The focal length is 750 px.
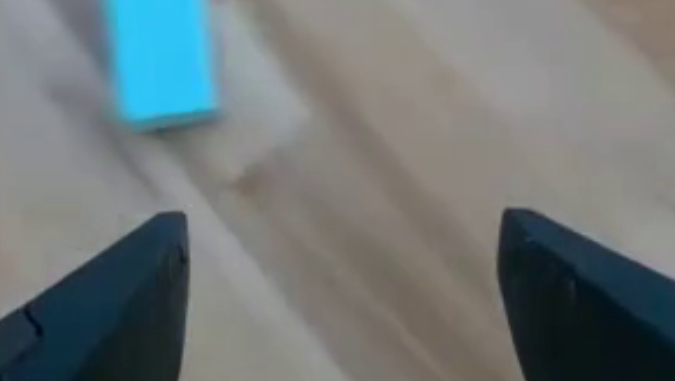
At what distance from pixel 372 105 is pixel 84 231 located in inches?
3.93

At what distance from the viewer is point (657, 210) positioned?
9.27 inches

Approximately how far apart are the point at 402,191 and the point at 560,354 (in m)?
0.147

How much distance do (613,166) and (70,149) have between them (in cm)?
17.1

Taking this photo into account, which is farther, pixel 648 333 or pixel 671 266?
pixel 671 266

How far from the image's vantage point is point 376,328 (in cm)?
23.2

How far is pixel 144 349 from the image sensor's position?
0.083m

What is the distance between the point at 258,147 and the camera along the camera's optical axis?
238 millimetres

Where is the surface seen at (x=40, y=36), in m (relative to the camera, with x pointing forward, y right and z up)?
(0.242, -0.100, 0.052)

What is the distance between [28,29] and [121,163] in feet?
0.189

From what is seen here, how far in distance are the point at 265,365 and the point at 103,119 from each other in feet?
0.306

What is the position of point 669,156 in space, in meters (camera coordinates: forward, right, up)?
(0.237, 0.101, 0.011)

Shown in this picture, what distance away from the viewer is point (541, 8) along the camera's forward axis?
0.242 m

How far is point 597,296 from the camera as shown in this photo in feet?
0.266

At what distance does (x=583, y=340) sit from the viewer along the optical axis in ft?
0.280

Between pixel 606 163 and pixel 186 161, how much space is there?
131mm

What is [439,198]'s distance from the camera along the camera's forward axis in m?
0.236

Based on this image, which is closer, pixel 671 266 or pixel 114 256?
pixel 114 256

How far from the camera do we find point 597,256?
92mm

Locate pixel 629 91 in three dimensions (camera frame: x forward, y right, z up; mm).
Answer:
(239, 91, 31)

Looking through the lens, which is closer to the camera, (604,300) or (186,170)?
(604,300)
